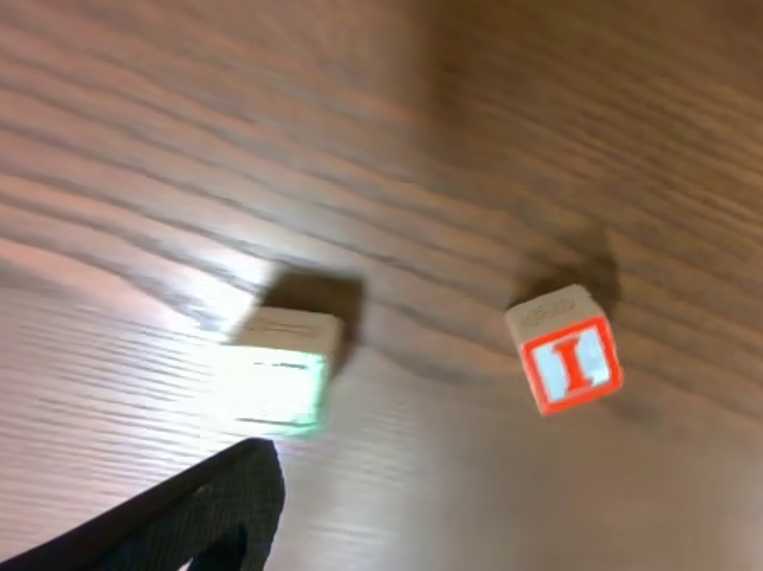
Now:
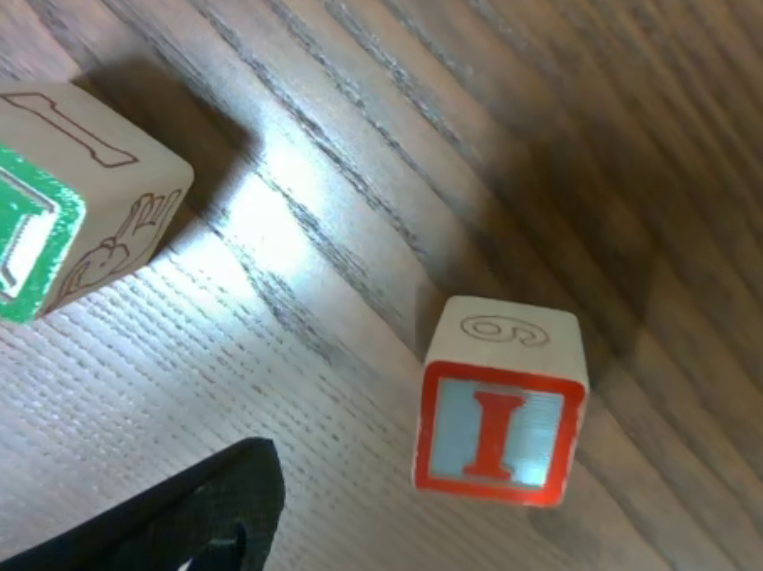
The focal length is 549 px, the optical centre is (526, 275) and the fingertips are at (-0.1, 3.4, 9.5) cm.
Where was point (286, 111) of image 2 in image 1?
[372, 258]
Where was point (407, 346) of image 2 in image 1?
[498, 351]
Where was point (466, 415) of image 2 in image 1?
[553, 362]
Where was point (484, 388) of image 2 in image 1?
[555, 344]
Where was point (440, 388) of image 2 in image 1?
[534, 355]
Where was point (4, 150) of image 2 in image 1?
[275, 351]
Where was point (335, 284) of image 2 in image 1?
[440, 339]
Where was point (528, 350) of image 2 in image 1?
[566, 313]
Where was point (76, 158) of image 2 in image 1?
[299, 339]
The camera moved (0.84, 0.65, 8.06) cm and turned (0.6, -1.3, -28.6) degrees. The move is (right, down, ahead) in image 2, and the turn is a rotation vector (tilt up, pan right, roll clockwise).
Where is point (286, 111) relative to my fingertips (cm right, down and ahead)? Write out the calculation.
In image 1: (372, 258)
Lens distortion: small
Without the rotation = (372, 258) rotated by (-0.6, 1.3, 28.6) degrees = (410, 195)
Shift in x = 410 − 286 = 124 px
Pixels from centre = 410 − 526 = -116 px
Depth = (focal length × move right − pixels from centre × move ahead) ÷ shift = (549 × 0.84 − (-116) × 8.06) ÷ 124 = (461.16 − (-934.96)) ÷ 124 = 1396.12 ÷ 124 = 11.3 cm
Right of the camera = (x − centre x) × depth ÷ focal length = (286 − 526) × 11.3 ÷ 549 = -4.9 cm
Down from the camera = (y − centre y) × depth ÷ focal length = (111 − 275) × 11.3 ÷ 549 = -3.4 cm
From the fingertips = (right, down, depth) − fingertips = (-4.9, -3.4, 11.3) − (-0.1, 3.4, 9.5) = (-4.8, -6.8, 1.8) cm
Is that point where the fingertips would close? no
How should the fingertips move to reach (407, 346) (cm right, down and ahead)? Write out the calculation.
In image 1: (498, 351)
Lens distortion: small
Without the rotation = (498, 351) rotated by (-0.6, 1.3, 28.6) degrees = (476, 337)
Shift in x = 476 − 407 = 69 px
Pixels from centre = 476 − 526 = -50 px
Depth = (focal length × move right − pixels from centre × move ahead) ÷ shift = (549 × 0.84 − (-50) × 8.06) ÷ 69 = (461.16 − (-403)) ÷ 69 = 864.16 ÷ 69 = 12.5 cm
Right of the camera = (x − centre x) × depth ÷ focal length = (407 − 526) × 12.5 ÷ 549 = -2.7 cm
Down from the camera = (y − centre y) × depth ÷ focal length = (346 − 275) × 12.5 ÷ 549 = 1.6 cm
From the fingertips = (right, down, depth) − fingertips = (-2.7, 1.6, 12.5) − (-0.1, 3.4, 9.5) = (-2.6, -1.8, 3.0) cm
Is that point where the fingertips would close? no
